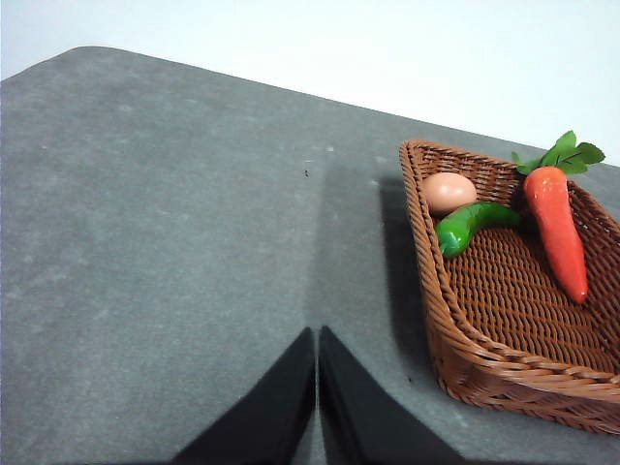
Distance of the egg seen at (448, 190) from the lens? 41.8 cm
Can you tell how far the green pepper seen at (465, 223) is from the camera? 37.1 cm
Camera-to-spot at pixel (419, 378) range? 27.6 cm
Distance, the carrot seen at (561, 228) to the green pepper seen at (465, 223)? 9.4 cm
